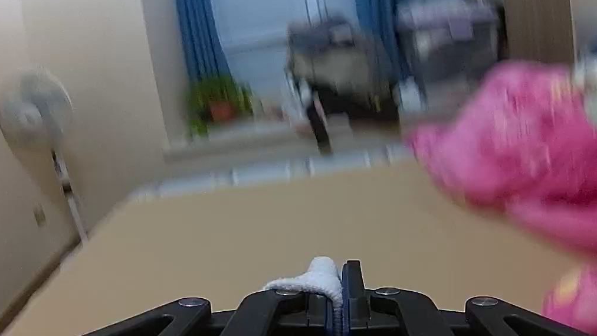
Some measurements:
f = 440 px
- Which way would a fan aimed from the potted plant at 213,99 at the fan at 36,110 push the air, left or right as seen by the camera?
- Left
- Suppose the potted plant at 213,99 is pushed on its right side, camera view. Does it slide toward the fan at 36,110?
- Yes
